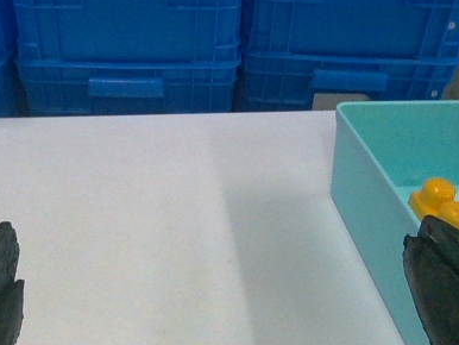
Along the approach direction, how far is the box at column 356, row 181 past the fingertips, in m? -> 0.256 m forward.
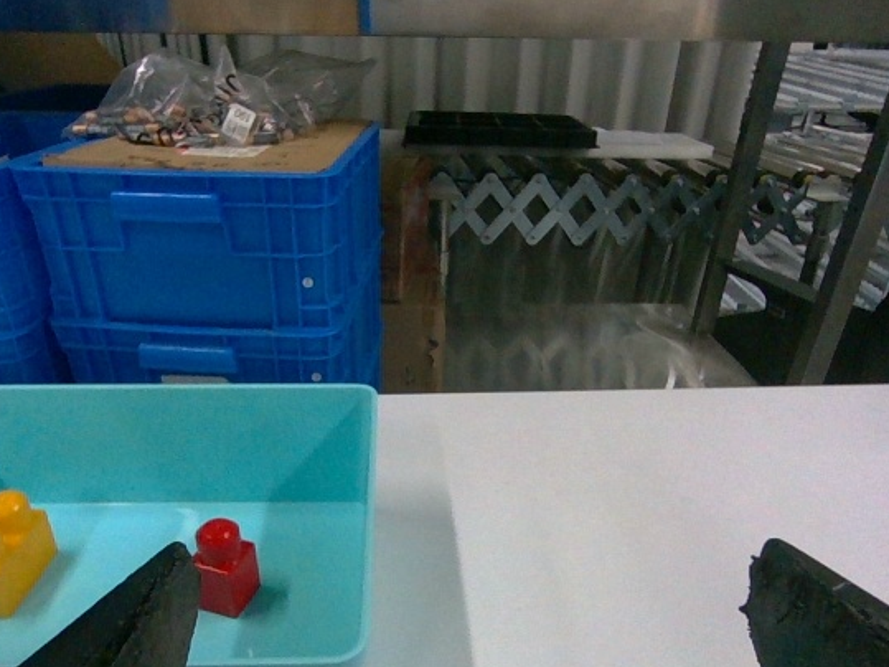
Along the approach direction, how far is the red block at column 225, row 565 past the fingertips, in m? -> 0.213 m forward.
